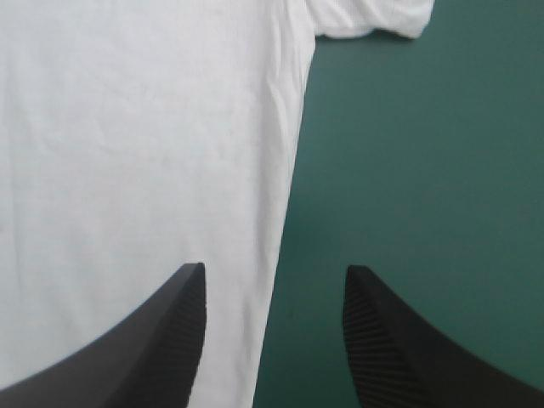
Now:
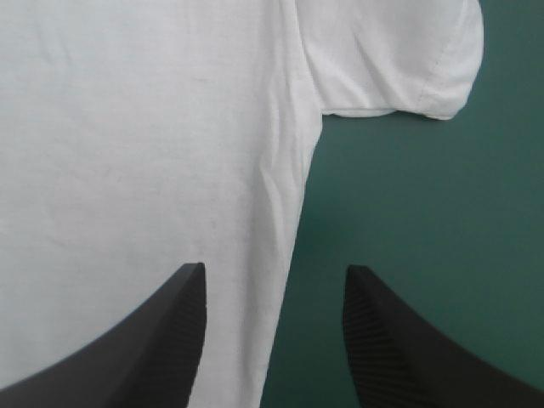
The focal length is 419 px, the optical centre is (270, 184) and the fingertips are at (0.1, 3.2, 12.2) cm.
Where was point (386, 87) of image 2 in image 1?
[364, 6]
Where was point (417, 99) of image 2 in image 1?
[389, 15]
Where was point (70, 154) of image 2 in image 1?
[114, 76]
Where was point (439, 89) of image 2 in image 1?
[406, 6]
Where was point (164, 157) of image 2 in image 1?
[189, 77]
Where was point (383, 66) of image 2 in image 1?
out of view
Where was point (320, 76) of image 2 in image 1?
[311, 1]
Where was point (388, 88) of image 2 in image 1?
[366, 8]
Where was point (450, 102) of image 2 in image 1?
[415, 18]
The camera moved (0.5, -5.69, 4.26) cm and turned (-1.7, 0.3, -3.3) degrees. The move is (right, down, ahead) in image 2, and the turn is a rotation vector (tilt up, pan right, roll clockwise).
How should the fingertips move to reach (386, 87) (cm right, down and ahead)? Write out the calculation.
In image 1: (364, 6)
Lens distortion: small
Corrected for the turn = (364, 6) rotated by (1.7, -0.3, 3.3) degrees = (373, -3)
Parallax in y = -3 − 87 = -90 px
Pixels from centre = -3 − 184 = -187 px
Depth = (focal length × move down − pixels from centre × move ahead) ÷ parallax = (419 × (-5.69) − (-187) × 4.26) ÷ (-90) = (-2384.11 − (-796.62)) ÷ (-90) = -1587.49 ÷ (-90) = 17.6 cm
Right of the camera = (x − centre x) × depth ÷ focal length = (386 − 270) × 17.6 ÷ 419 = 4.9 cm
Down from the camera = (y − centre y) × depth ÷ focal length = (87 − 184) × 17.6 ÷ 419 = -4.1 cm
Offset = (right, down, depth) − fingertips = (4.9, -4.1, 17.6) − (0.1, 3.2, 12.2) = (4.8, -7.3, 5.4) cm
Between the fingers? no
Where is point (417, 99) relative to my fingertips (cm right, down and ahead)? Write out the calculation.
In image 1: (389, 15)
Lens distortion: small
Corrected for the turn = (389, 15) rotated by (1.7, -0.3, 3.3) degrees = (398, 8)
Parallax in y = 8 − 99 = -91 px
Pixels from centre = 8 − 184 = -176 px
Depth = (focal length × move down − pixels from centre × move ahead) ÷ parallax = (419 × (-5.69) − (-176) × 4.26) ÷ (-91) = (-2384.11 − (-749.76)) ÷ (-91) = -1634.35 ÷ (-91) = 18.0 cm
Right of the camera = (x − centre x) × depth ÷ focal length = (417 − 270) × 18.0 ÷ 419 = 6.3 cm
Down from the camera = (y − centre y) × depth ÷ focal length = (99 − 184) × 18.0 ÷ 419 = -3.7 cm
Offset = (right, down, depth) − fingertips = (6.3, -3.7, 18.0) − (0.1, 3.2, 12.2) = (6.2, -6.9, 5.8) cm
Between the fingers? no
